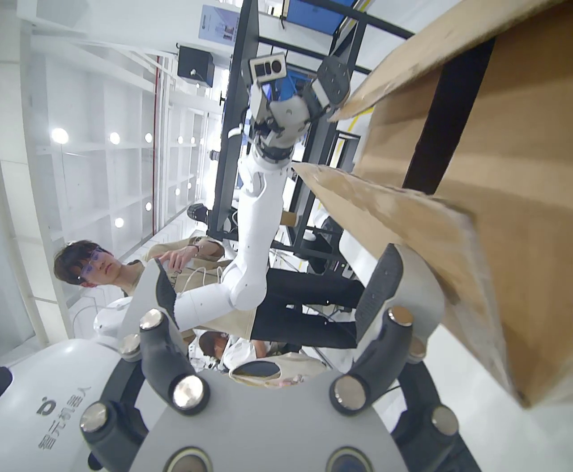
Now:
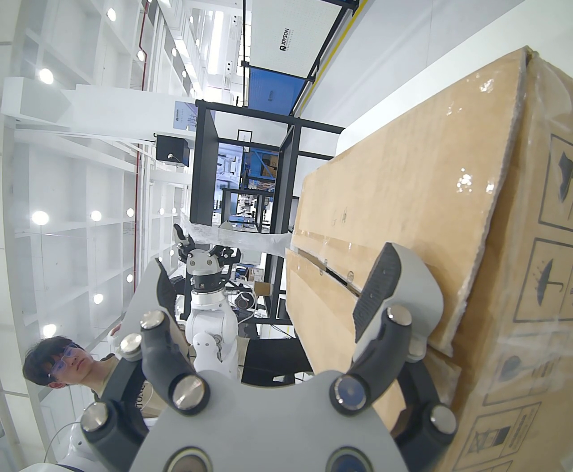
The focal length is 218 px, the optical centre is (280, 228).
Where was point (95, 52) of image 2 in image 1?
out of view
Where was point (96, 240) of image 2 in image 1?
[116, 163]
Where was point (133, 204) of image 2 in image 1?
[151, 129]
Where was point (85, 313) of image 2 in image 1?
[108, 235]
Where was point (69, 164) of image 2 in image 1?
[86, 79]
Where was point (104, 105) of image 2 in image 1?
[122, 11]
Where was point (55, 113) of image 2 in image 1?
[72, 19]
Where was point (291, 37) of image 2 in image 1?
out of view
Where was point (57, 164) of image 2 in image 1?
[74, 78]
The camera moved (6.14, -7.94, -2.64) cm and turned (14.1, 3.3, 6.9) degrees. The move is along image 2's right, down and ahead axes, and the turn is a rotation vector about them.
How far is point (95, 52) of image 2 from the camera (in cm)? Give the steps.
Match in image 1: out of view, so can't triangulate
Estimated depth: about 301.3 cm
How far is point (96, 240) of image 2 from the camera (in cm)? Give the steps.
Match in image 1: (116, 163)
Lens distortion: small
Corrected for the turn = (116, 163) rotated by (-14.1, -3.3, -6.9) degrees = (97, 238)
Disparity in y = 238 - 240 = -2 px, too small to triangulate
Estimated depth: about 389.8 cm
